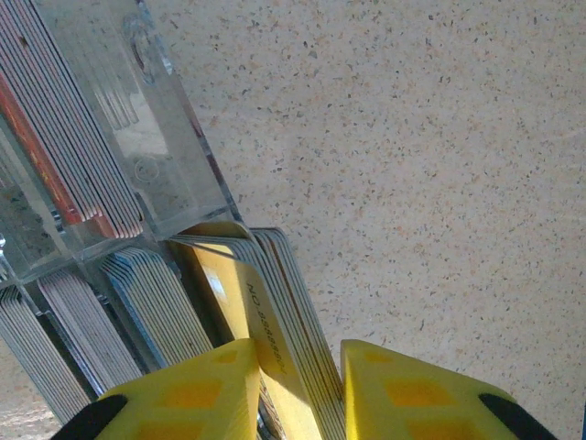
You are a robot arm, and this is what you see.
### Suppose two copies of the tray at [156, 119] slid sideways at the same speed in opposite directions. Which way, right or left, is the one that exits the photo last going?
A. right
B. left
A

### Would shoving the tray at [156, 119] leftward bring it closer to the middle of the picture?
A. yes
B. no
B

